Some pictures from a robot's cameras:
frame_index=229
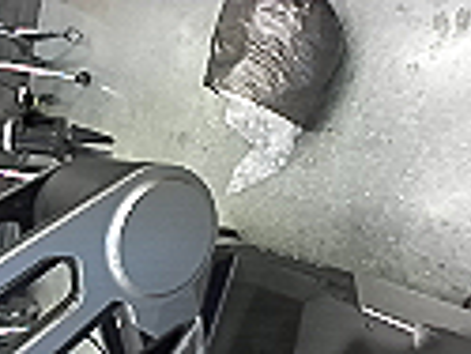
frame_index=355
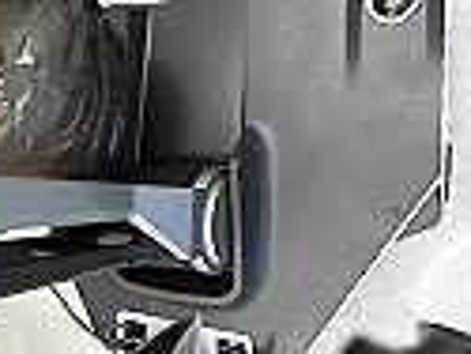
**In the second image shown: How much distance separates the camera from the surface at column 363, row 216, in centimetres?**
About 37.1 cm.

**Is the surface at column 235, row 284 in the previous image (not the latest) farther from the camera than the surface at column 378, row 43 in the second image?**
Yes.

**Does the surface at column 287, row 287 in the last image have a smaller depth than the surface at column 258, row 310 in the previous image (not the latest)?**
Yes.

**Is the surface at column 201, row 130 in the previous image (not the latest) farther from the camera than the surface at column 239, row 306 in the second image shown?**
Yes.

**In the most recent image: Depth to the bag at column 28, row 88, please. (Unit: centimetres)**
About 31.4 cm.

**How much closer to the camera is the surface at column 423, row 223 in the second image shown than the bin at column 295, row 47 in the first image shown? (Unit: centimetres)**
29.0 cm.

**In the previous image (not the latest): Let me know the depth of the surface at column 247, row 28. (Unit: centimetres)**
About 69.6 cm.

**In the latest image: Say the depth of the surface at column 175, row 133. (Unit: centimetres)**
About 50.6 cm.

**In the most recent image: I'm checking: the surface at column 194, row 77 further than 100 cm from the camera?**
No.

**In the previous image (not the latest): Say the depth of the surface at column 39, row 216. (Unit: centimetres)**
About 31.6 cm.

